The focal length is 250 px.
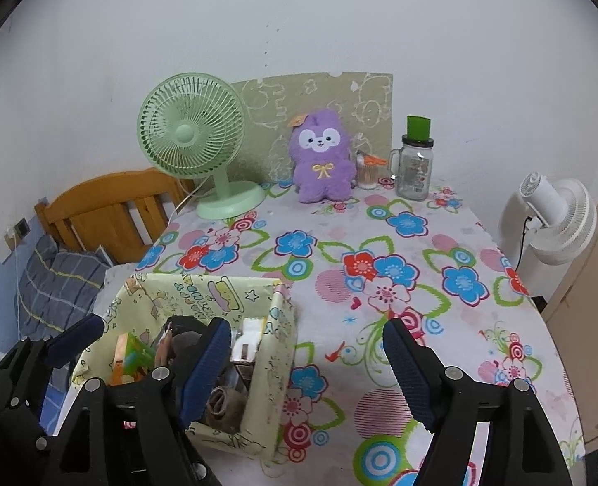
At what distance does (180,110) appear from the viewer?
0.375 meters

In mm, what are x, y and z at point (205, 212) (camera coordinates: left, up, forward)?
(220, 74, 567)

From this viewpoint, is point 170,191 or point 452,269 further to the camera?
point 170,191

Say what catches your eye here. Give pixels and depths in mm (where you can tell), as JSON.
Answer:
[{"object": "pale yellow cartoon-print box", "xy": [281, 336], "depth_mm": 212}, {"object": "purple plush toy", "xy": [322, 156], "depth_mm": 525}, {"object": "green lid", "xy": [419, 129], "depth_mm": 449}, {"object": "rolled grey sock", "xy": [221, 402], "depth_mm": 142}, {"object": "white fan", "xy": [556, 216]}, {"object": "green desk fan", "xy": [192, 136], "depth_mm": 399}]

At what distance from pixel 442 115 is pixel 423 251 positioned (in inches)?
16.33

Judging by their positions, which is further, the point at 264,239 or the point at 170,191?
the point at 170,191

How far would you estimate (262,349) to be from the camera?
0.179m

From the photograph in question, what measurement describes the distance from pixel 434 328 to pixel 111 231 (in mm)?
1039

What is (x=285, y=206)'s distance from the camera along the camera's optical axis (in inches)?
22.22

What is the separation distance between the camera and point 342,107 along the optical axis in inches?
22.10

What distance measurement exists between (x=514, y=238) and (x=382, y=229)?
717 millimetres

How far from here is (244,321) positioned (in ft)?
0.729

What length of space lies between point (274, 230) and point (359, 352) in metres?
0.292

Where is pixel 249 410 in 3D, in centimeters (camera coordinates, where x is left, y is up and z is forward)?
(3.4, -11.0, 13.9)

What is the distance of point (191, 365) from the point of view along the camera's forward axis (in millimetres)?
78

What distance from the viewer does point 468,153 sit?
1.893ft

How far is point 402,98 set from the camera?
0.526m

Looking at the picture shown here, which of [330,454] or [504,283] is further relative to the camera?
[504,283]
